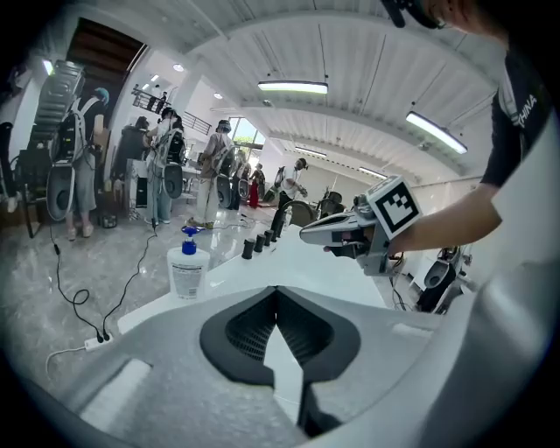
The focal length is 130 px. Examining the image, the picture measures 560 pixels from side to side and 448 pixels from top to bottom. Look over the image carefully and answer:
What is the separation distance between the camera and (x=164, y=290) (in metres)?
0.75

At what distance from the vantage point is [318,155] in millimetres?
4377

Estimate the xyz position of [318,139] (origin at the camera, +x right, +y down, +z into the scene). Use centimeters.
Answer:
(134.7, -277.6, 391.3)

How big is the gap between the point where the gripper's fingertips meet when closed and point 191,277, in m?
0.26

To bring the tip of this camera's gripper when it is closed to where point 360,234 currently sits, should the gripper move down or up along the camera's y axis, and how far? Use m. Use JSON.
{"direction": "up", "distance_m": 0.034}

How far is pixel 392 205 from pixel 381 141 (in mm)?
3930

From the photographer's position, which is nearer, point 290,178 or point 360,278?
point 360,278

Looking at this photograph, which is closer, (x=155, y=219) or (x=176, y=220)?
(x=155, y=219)

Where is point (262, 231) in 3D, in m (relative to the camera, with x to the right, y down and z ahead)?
(-0.323, 0.189, 2.677)

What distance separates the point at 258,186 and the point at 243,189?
0.88 metres

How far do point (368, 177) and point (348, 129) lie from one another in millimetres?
2511

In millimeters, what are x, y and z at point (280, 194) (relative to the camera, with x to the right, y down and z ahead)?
(52, -556, 2627)

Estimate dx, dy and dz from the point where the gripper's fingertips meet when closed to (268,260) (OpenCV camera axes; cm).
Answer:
(-5.6, 13.5, 52.5)

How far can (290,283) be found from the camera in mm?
517

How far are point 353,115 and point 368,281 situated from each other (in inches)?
117.44

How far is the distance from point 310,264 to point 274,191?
2202 millimetres

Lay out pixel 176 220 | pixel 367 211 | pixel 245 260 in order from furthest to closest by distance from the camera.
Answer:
pixel 176 220
pixel 245 260
pixel 367 211

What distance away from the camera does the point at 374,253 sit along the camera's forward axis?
0.17 metres

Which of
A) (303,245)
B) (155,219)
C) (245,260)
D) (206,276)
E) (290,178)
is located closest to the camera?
(206,276)

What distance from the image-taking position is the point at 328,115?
2166mm

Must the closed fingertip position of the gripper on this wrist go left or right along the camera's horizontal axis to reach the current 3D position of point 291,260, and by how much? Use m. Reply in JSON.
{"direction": "right", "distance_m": 0.071}

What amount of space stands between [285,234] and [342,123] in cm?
327.4

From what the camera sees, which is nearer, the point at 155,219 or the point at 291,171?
the point at 155,219

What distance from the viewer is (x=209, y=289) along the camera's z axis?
350 mm

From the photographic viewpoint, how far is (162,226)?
4.953ft

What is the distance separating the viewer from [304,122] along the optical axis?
3173 mm

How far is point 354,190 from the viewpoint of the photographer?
4.58 m
